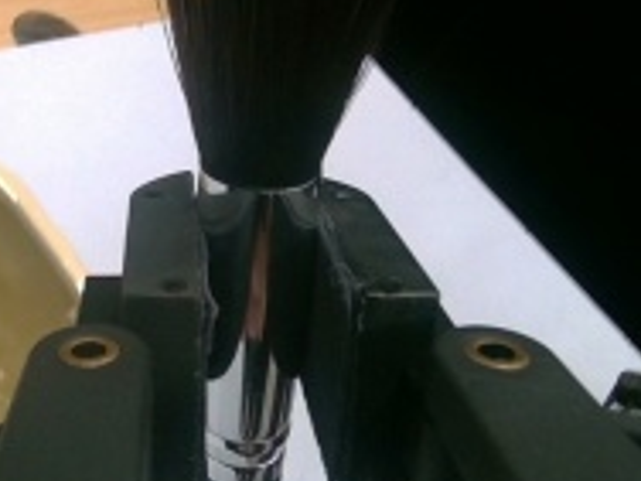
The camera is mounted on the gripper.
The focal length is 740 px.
How far does the white-tipped bristles at (284, 5) lie from the point of view of this shot? In metres, please. Reply in plain English.

The camera is 0.078 m from the white-tipped bristles at (284, 5).

Tell me by how much the spot at (472, 315) is farther from the camera than the spot at (356, 25). In metres, please. Reply in plain English.

It's 0.407 m deeper.

From where this photo was taken, how far away is the spot at (236, 455)? In metres, please. Reply in plain English.

Maybe 0.099 m.

Can you tell if the spot at (11, 114) is closer to the camera than the spot at (318, 69)? Answer yes or no.

no

Could you work out the distance between the spot at (155, 104) and the white-tipped bristles at (284, 5)? In metres, please. Reply in plain English.

0.359 m or so.

The spot at (325, 380) or the spot at (155, 104), farther from camera? Reply in plain English.

The spot at (155, 104) is the farther one.

Straight-line distance, the spot at (236, 455) to the spot at (356, 25)? In metres, please. Reply in plain English.

0.057 m or so.

